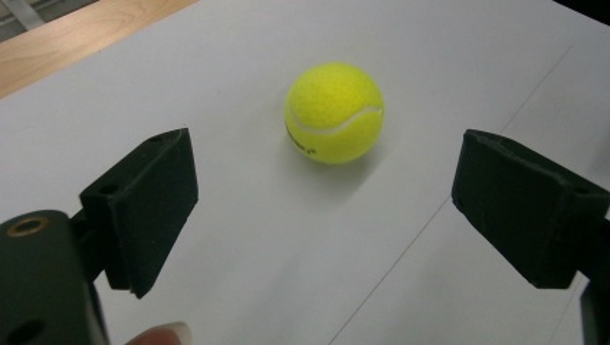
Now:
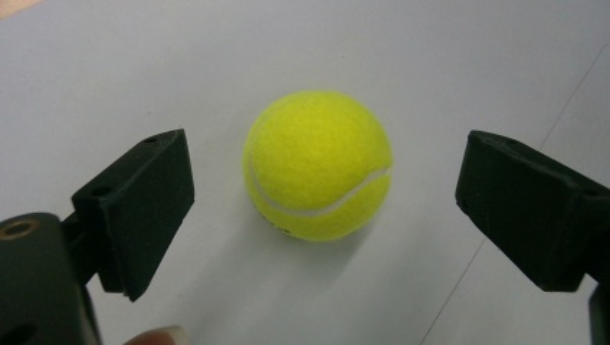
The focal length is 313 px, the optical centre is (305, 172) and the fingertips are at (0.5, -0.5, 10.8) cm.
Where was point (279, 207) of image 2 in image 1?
[308, 129]
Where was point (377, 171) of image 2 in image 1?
[371, 107]
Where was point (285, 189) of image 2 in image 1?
[312, 114]
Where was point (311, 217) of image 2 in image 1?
[329, 133]
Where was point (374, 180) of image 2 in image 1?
[369, 113]
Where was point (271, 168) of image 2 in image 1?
[303, 103]
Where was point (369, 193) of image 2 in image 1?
[366, 120]
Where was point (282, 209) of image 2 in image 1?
[310, 130]
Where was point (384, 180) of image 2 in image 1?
[378, 115]
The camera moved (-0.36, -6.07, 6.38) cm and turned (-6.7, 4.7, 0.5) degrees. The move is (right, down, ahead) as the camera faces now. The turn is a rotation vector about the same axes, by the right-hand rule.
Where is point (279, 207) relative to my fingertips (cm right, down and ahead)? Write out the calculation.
Same point in image 1: (308, 129)
Lens distortion: small
Without the rotation = (308, 129) rotated by (6.7, -4.7, -0.5) degrees = (281, 91)
Disparity in y = 91 - 207 = -116 px
Pixels from centre = 91 - 172 = -81 px
Depth = (focal length * move down - pixels from centre * move ahead) / disparity = (313 * (-6.07) - (-81) * 6.38) / (-116) = (-1899.91 - (-516.78)) / (-116) = -1383.13 / (-116) = 11.9 cm
Right of the camera = (x - centre x) * depth / focal length = (279 - 305) * 11.9 / 313 = -1.0 cm
Down from the camera = (y - centre y) * depth / focal length = (207 - 172) * 11.9 / 313 = 1.3 cm
Offset = (right, down, depth) - fingertips = (-1.0, 1.3, 11.9) - (0.5, -0.5, 10.8) = (-1.5, 1.8, 1.1) cm
Between the fingers? no
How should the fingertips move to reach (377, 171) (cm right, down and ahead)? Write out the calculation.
Same point in image 1: (371, 107)
Lens distortion: small
Without the rotation = (371, 107) rotated by (6.7, -4.7, -0.5) degrees = (345, 68)
Disparity in y = 68 - 171 = -103 px
Pixels from centre = 68 - 172 = -104 px
Depth = (focal length * move down - pixels from centre * move ahead) / disparity = (313 * (-6.07) - (-104) * 6.38) / (-103) = (-1899.91 - (-663.52)) / (-103) = -1236.39 / (-103) = 12.0 cm
Right of the camera = (x - centre x) * depth / focal length = (377 - 305) * 12.0 / 313 = 2.8 cm
Down from the camera = (y - centre y) * depth / focal length = (171 - 172) * 12.0 / 313 = 0.0 cm
Offset = (right, down, depth) - fingertips = (2.8, 0.0, 12.0) - (0.5, -0.5, 10.8) = (2.3, 0.5, 1.2) cm
Between the fingers? maybe
